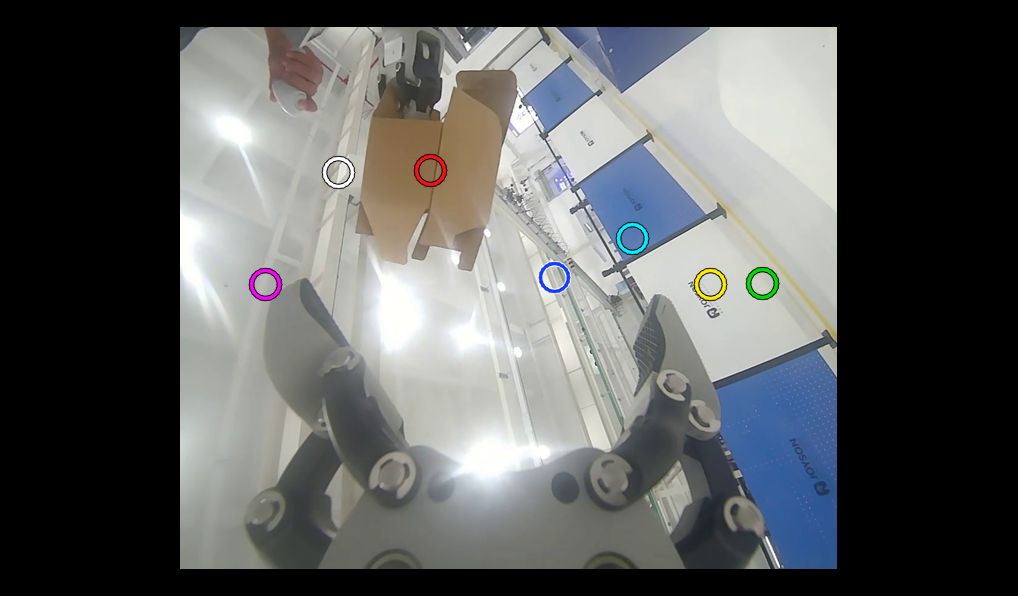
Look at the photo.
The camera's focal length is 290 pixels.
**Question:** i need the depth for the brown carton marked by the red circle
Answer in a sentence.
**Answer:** As far as I can tell, the brown carton marked by the red circle is 0.9 ft from the camera.

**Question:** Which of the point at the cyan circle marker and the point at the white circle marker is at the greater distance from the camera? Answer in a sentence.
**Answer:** As for the point at the cyan circle marker and the point at the white circle marker, the farther away is the point at the white circle marker.

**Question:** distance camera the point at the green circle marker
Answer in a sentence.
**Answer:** The distance from the camera to the point at the green circle marker is 8.4 ft.

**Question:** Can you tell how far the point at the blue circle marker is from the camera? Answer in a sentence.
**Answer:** The distance between the lens and the point at the blue circle marker is 22.4 ft.

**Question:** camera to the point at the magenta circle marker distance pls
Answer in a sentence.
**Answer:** As far as I can tell, the point at the magenta circle marker is 14.4 ft from the camera.

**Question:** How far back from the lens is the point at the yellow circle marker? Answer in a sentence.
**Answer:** The camera is separated from the point at the yellow circle marker by 9.2 ft.

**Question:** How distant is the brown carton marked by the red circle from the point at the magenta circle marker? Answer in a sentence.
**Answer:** The direct distance between the point at the magenta circle marker and the brown carton marked by the red circle works out to 18.2 ft.

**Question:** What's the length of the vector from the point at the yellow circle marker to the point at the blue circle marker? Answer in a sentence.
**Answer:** The straight-line distance between the point at the yellow circle marker and the point at the blue circle marker is 13.6 ft.

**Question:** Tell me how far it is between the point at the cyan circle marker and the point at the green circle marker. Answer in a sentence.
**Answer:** A straight line from the point at the cyan circle marker to the point at the green circle marker would be 4.2 ft long.

